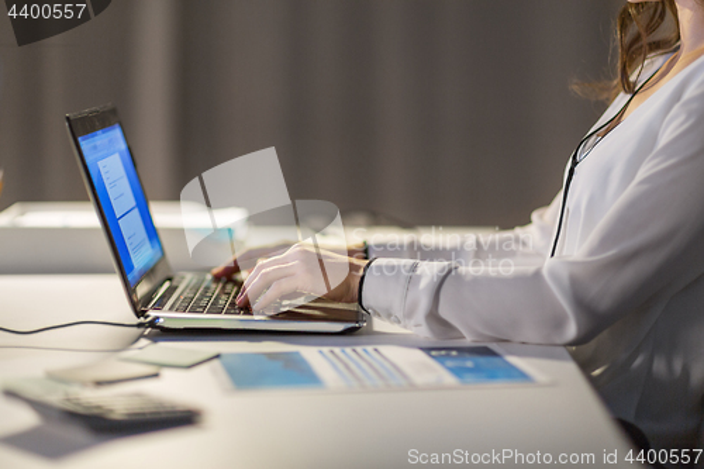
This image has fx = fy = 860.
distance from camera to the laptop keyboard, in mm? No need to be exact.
Measured from the camera, the laptop keyboard is 955 mm away.

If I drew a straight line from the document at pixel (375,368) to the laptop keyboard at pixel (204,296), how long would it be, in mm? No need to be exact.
The segment joining the document at pixel (375,368) and the laptop keyboard at pixel (204,296) has a length of 250 mm.

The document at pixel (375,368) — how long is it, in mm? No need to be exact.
Measured along its longest side, the document at pixel (375,368) is about 294 mm.

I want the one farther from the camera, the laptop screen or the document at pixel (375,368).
Out of the laptop screen and the document at pixel (375,368), the one further from the camera is the laptop screen.

